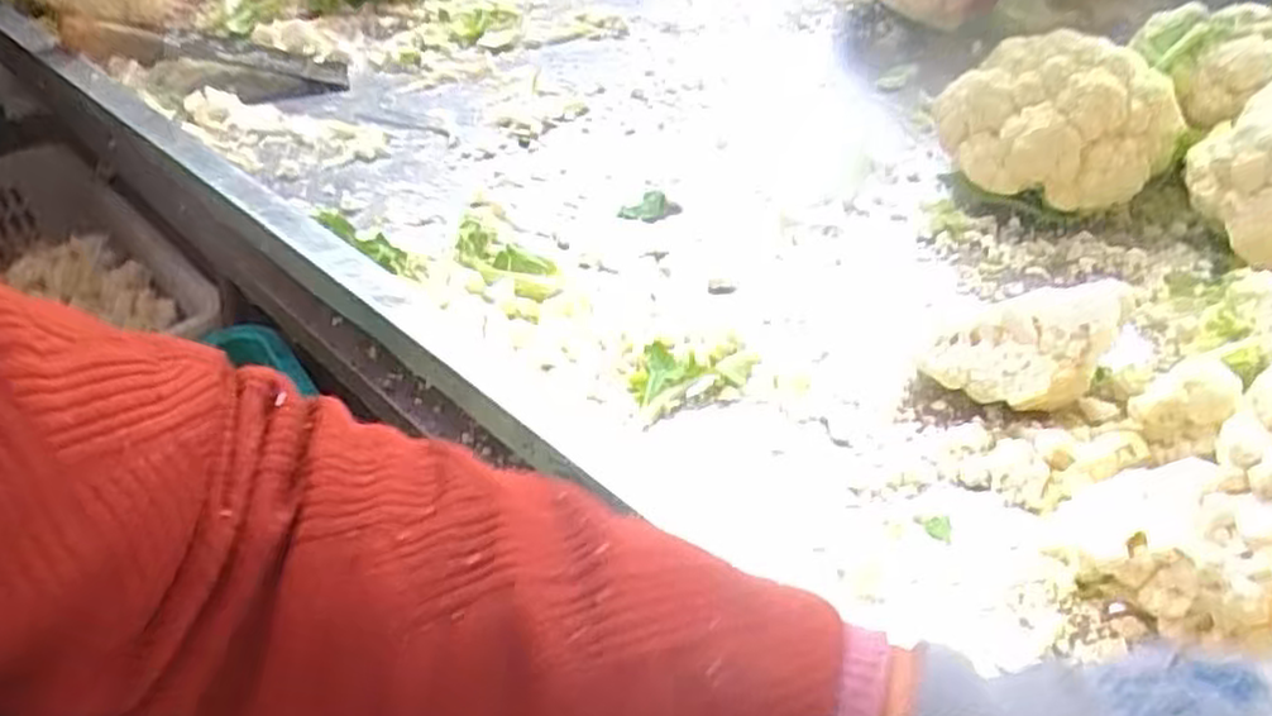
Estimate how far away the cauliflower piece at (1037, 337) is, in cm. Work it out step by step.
Edges: (918, 371), (1133, 302)
Real size ≈ 13.5 cm
Size in the image = √((1133 - 918)² + (371 - 302)²) = 226 px
Focal length ≈ 920 px
Distance from the camera = focal length · real size / size in the image = 920 · 13.5 / 226 = 55.0 cm
